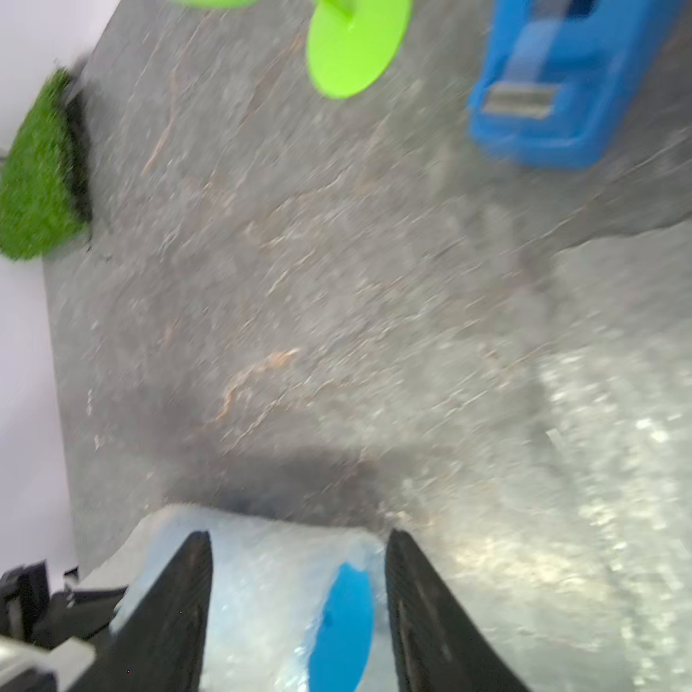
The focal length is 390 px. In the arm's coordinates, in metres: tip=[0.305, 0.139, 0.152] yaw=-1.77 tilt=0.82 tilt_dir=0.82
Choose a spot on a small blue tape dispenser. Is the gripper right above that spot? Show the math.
Small blue tape dispenser: at (570, 51)
Spot straight below the gripper: (484, 429)
Offset right in the picture ≈ 0.034 m
Offset up in the picture ≈ 0.146 m
Picture right, in the arm's axes = (cos(yaw), sin(yaw)) = (cos(-1.77), sin(-1.77)) = (-0.198, -0.980)
Picture up, in the arm's axes = (-sin(yaw), cos(yaw)) = (0.980, -0.198)
Move = offset right × picture right + offset up × picture up = 0.034 × (-0.198, -0.980) + 0.146 × (0.980, -0.198) = (0.136, -0.062) m
New position = tip + move = (0.305, 0.139) + (0.136, -0.062) = (0.441, 0.077) m
Distance to move = √(0.136² + (-0.062)²) = 0.149 m
Lined up (within 0.02 m)? 0.149 ≥ 0.02, so no
